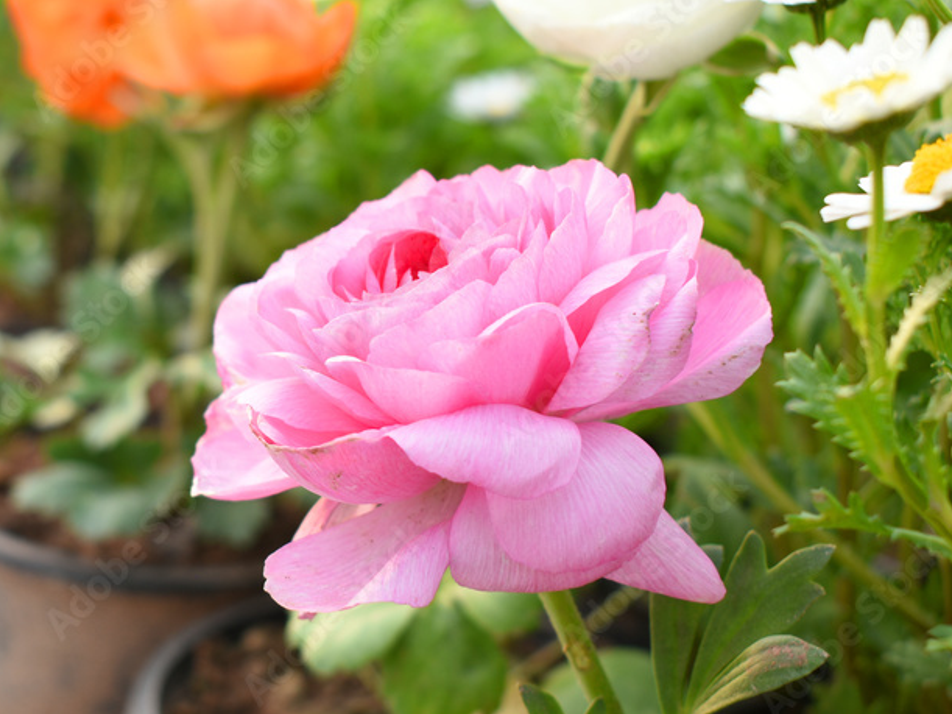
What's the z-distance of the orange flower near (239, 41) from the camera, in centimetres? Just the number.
58.3
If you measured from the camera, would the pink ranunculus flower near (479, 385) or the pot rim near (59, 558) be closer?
pink ranunculus flower
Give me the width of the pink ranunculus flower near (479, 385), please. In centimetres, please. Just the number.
11.6
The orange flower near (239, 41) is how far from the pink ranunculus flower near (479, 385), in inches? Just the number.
9.4
